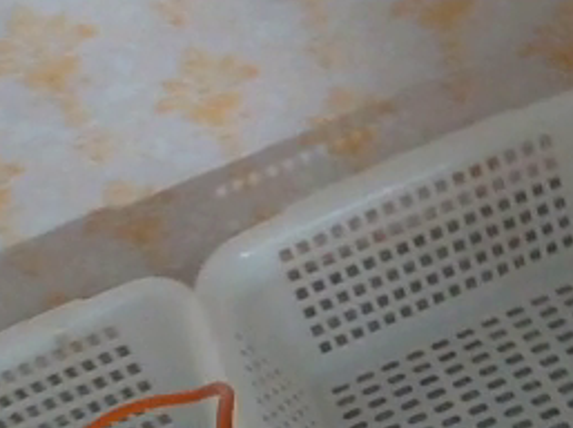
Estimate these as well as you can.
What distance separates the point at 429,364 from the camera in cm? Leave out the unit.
50.8
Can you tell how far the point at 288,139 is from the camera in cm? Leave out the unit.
52.4
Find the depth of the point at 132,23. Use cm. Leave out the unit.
44.6
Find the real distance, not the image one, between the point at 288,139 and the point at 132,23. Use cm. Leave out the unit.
12.5
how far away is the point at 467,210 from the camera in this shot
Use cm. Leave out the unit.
49.4
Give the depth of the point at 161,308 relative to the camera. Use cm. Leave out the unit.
45.8
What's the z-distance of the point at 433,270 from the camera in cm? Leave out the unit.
50.7
